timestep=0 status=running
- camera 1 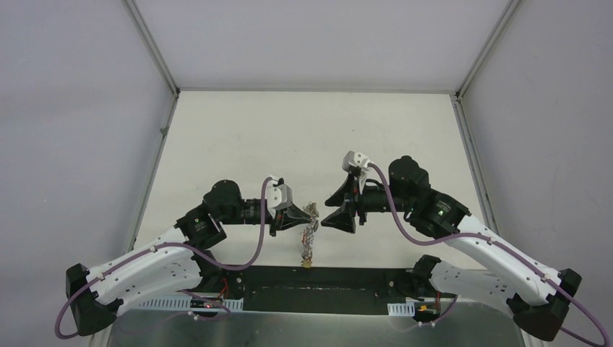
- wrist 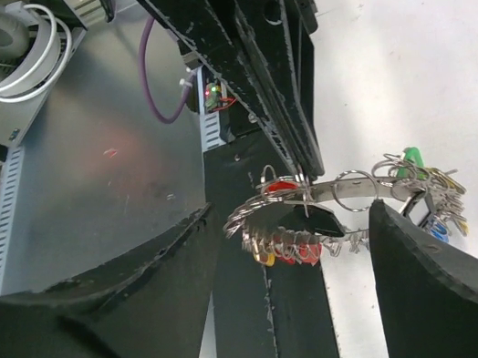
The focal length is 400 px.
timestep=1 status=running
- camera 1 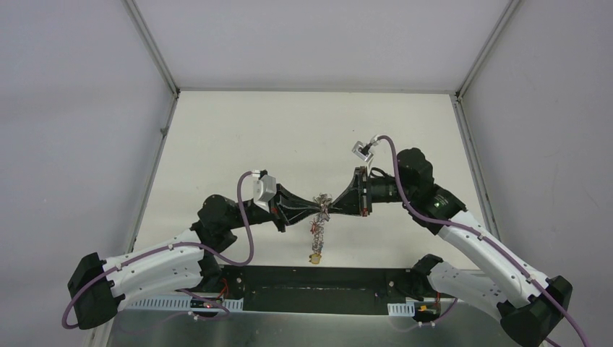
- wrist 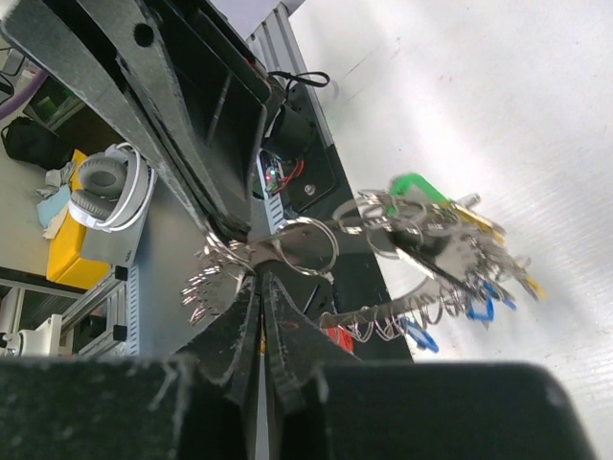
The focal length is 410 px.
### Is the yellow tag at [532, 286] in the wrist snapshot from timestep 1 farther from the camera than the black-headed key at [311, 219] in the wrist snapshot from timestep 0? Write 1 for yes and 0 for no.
1

